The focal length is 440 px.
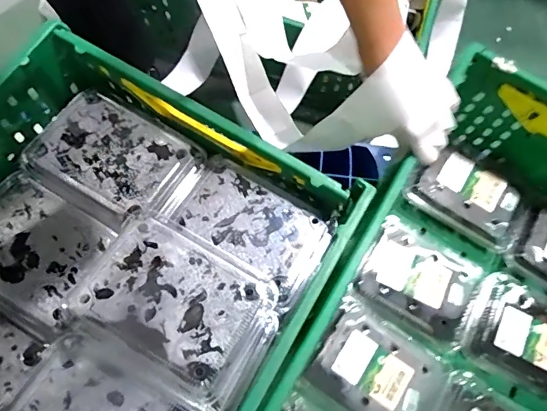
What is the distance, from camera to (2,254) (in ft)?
1.499

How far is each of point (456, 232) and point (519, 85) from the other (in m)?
0.228

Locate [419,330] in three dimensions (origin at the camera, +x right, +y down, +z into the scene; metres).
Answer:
(0.188, 0.161, 0.562)

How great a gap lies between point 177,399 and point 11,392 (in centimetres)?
16.0

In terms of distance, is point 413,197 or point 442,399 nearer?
point 442,399

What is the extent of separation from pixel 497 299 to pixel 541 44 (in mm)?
704

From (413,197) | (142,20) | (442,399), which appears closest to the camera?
(442,399)

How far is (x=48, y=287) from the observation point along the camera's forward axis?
451mm

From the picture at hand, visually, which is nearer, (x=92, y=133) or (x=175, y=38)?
(x=92, y=133)

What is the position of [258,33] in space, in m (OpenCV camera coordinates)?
(-0.022, -0.265, 0.687)

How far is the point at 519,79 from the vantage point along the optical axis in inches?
20.18

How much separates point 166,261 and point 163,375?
0.337ft

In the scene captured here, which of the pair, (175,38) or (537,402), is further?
(175,38)

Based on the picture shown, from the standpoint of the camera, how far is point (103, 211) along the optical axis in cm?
49.2

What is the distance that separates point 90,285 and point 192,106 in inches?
8.05

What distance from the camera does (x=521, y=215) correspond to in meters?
0.631

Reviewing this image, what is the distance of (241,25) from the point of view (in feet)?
2.273

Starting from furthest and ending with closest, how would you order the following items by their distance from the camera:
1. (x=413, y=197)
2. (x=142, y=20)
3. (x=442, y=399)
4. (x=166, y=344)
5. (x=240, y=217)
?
1. (x=142, y=20)
2. (x=413, y=197)
3. (x=442, y=399)
4. (x=240, y=217)
5. (x=166, y=344)

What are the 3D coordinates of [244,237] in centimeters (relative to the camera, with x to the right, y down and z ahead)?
(-3.1, 3.4, 47.8)

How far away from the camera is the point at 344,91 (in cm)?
81.6

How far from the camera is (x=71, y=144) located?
49.8 cm

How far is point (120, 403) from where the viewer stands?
0.387 meters

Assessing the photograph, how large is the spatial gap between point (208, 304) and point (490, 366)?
1.280 feet
